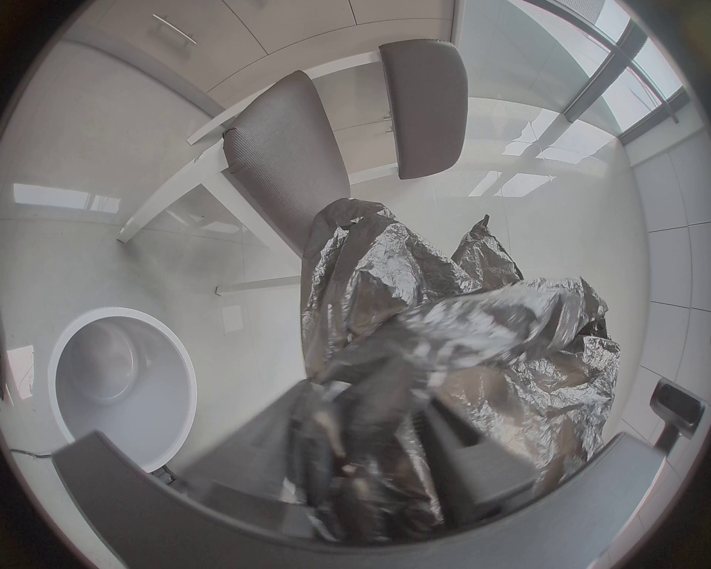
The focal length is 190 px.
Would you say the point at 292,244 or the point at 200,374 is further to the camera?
the point at 200,374

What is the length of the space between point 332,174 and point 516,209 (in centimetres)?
105.6

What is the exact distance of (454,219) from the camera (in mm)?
918

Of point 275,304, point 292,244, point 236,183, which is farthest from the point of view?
point 275,304

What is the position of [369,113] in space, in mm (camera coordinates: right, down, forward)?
(45, -596, 527)

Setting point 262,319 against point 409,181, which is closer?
point 262,319

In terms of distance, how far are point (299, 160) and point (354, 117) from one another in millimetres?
543

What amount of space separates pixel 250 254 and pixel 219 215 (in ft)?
0.672

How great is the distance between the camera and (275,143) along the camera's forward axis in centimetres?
17.1

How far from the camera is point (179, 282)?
1.348ft

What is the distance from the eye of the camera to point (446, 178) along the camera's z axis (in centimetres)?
90.6

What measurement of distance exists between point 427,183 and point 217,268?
1.056 metres

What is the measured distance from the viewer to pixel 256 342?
712mm

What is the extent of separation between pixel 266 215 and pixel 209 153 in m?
0.100

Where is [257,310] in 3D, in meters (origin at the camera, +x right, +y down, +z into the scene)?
(-0.409, 0.108, 0.736)

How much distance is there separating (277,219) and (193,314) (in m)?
0.471

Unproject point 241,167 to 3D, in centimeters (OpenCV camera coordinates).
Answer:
(-10.8, -11.1, 14.7)

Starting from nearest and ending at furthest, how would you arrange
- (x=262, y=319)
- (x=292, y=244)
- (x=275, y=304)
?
(x=292, y=244) → (x=262, y=319) → (x=275, y=304)

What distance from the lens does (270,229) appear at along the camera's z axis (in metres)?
0.259

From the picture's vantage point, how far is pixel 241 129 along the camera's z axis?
0.131 m

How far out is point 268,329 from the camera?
0.796 meters

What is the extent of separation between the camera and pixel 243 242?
0.669 m

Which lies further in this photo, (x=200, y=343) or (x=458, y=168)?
(x=458, y=168)
